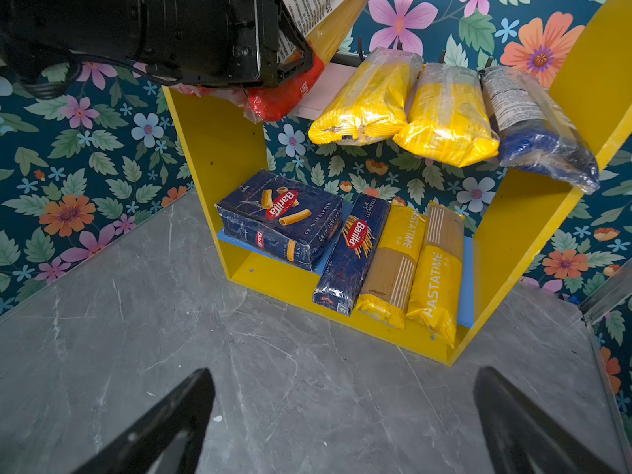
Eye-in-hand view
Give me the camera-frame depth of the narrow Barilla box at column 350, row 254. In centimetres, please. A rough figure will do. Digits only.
44
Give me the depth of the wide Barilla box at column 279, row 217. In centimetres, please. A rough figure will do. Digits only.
48
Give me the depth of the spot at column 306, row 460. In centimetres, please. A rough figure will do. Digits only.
41
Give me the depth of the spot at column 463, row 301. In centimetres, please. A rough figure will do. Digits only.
43
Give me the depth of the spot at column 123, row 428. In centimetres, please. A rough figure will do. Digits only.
45
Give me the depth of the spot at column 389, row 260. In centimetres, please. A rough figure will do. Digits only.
45
